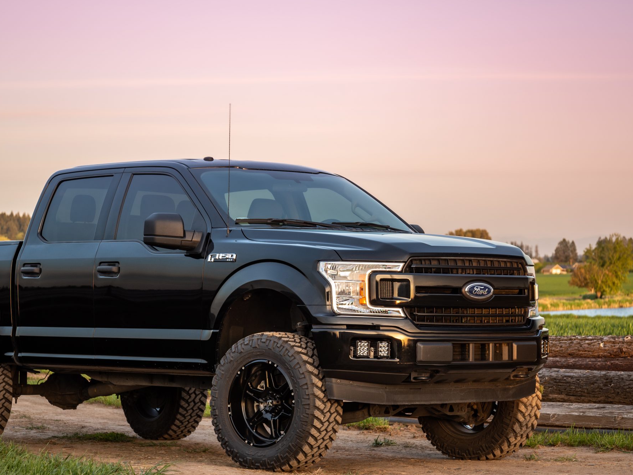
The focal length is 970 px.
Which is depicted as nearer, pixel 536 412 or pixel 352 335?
pixel 352 335

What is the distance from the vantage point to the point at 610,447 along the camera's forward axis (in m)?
8.63

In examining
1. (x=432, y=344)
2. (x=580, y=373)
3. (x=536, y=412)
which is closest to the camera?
(x=432, y=344)

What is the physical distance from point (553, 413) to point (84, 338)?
484 centimetres

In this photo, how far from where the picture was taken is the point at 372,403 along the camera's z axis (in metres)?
6.69

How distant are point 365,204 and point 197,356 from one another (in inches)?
80.6

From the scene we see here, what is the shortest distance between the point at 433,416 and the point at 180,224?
2700 mm

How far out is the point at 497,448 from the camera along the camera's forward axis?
7.85 metres

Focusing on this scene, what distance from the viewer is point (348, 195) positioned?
27.3ft

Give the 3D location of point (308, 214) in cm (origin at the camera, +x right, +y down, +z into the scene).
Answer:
(-7, -19, 782)

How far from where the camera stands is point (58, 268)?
8.17m

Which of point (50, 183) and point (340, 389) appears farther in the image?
point (50, 183)

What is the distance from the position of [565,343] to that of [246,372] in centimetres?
804

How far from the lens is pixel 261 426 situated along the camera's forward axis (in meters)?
7.02

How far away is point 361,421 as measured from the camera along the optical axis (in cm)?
1119

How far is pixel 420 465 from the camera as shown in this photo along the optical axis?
25.1 feet

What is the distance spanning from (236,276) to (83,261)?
1663 millimetres

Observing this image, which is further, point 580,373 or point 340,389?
point 580,373

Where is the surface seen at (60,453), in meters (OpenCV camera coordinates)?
(-2.14, 1.81, 8.04)

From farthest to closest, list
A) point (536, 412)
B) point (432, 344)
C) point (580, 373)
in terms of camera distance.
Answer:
point (580, 373) → point (536, 412) → point (432, 344)

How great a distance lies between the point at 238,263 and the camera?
7.04m

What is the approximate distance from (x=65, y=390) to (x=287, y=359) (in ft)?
10.2

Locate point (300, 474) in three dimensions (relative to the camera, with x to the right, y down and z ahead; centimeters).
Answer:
(-11, 166, 677)
